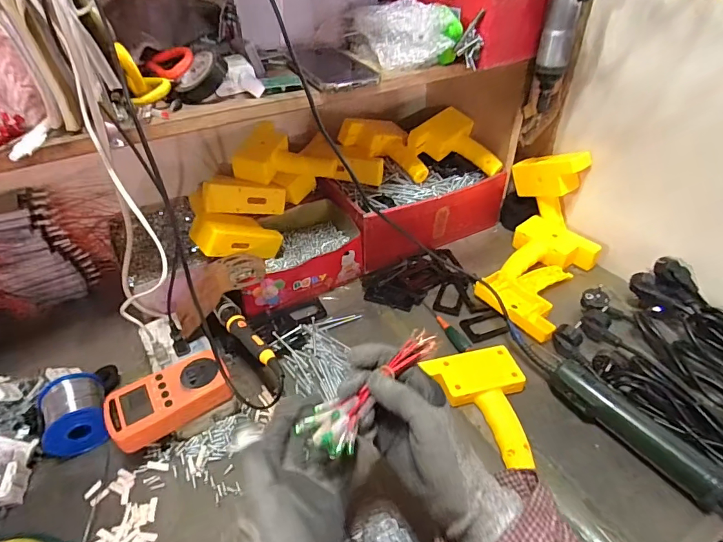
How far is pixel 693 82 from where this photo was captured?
510mm

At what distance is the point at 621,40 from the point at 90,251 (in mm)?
851

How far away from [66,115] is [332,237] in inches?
16.65

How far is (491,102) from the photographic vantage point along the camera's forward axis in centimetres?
75.5

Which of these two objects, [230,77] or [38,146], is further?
[230,77]

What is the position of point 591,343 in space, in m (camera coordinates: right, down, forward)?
(0.325, 0.102, 0.587)

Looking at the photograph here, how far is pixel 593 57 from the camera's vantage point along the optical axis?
599 mm

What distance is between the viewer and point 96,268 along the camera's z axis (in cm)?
69.1

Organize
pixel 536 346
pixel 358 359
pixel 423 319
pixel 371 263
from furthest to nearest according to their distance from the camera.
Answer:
pixel 371 263 > pixel 423 319 > pixel 536 346 > pixel 358 359

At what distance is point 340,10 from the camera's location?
0.628 metres

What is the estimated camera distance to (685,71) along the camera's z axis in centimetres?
51.1

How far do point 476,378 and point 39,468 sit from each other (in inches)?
20.25

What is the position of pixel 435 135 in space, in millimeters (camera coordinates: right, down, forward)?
(134, -246, 757)

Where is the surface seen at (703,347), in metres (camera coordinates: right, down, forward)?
(0.449, 0.100, 0.546)

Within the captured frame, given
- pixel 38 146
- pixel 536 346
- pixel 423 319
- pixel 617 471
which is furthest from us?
pixel 423 319

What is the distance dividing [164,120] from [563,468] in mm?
565

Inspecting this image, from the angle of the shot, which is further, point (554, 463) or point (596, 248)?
point (596, 248)

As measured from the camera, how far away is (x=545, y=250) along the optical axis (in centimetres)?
69.1

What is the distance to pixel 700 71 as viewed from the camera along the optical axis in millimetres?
501

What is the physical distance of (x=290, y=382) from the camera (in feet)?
1.764

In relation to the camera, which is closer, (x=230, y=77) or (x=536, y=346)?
(x=230, y=77)

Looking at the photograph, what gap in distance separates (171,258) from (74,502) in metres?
0.348

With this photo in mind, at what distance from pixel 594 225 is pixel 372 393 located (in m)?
0.576
